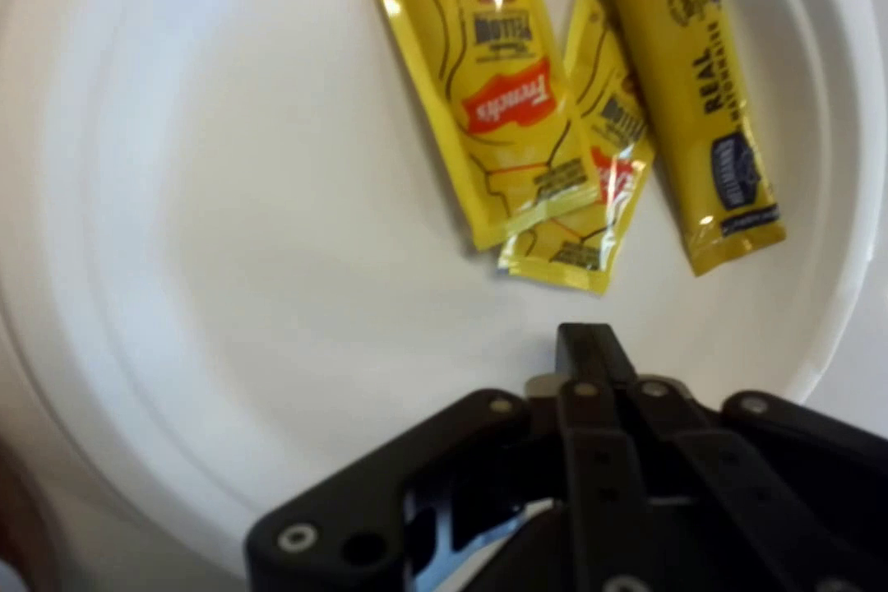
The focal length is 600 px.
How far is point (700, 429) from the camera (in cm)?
10.7
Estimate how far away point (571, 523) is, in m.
0.081
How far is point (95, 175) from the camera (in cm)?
13.7
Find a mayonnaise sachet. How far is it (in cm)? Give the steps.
Pixel: (702, 131)
Endpoints: (655, 137), (747, 109)
Size in pixels = √((747 − 655)² + (137 − 109)²) = 96 px
Physical size ≈ 2.6 cm
Distance = focal length × physical size / size in pixels = 600 × 2.6 / 96 = 16.2 cm
